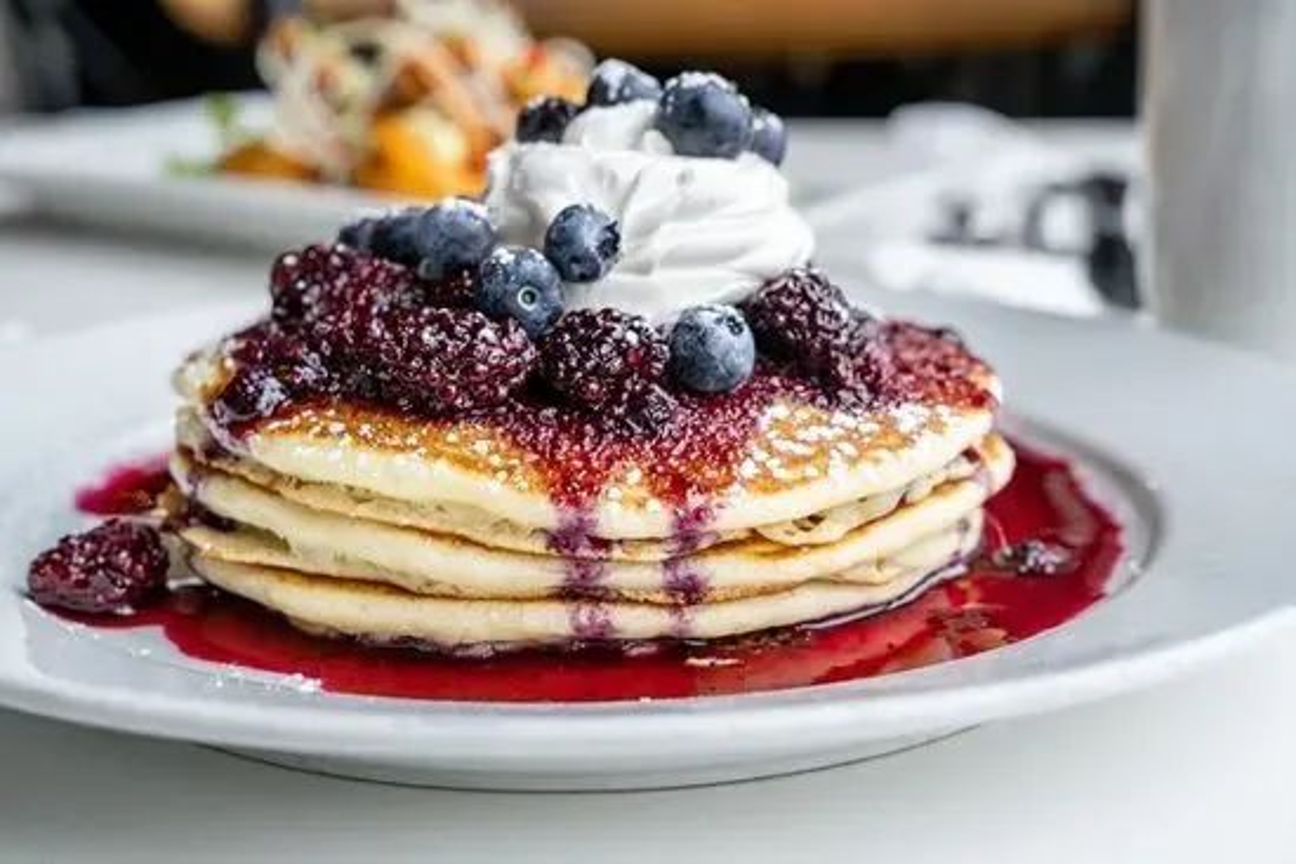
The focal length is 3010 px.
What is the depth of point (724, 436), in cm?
46.4
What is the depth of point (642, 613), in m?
0.46
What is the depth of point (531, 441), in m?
0.46
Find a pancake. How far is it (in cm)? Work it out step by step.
Position in the image: (547, 570)
Endpoints: (187, 535), (1007, 479)
Span in pixels = √((1007 − 187)² + (535 − 479)²) = 822 px
Real span ≈ 12.6 cm
Distance from the camera = focal length × real span ÷ span in pixels = 3010 × 12.6 ÷ 822 = 46.1 cm
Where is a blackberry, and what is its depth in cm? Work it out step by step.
Position in the image: (444, 359)
Endpoints: (354, 349), (533, 363)
Span in pixels = √((533 − 354)² + (363 − 349)²) = 180 px
Real span ≈ 2.8 cm
Distance from the camera = focal length × real span ÷ span in pixels = 3010 × 2.8 ÷ 180 = 46.8 cm
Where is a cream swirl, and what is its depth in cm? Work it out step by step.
Position in the image: (653, 213)
Endpoints: (491, 165), (809, 257)
Span in pixels = √((809 − 491)² + (257 − 165)²) = 331 px
Real span ≈ 5.5 cm
Distance from the camera = focal length × real span ÷ span in pixels = 3010 × 5.5 ÷ 331 = 50.0 cm
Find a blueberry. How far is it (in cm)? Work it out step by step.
Position in the image: (705, 116)
Endpoints: (663, 95), (750, 140)
Span in pixels = √((750 − 663)² + (140 − 95)²) = 98 px
Real span ≈ 1.6 cm
Distance from the camera = focal length × real span ÷ span in pixels = 3010 × 1.6 ÷ 98 = 49.1 cm
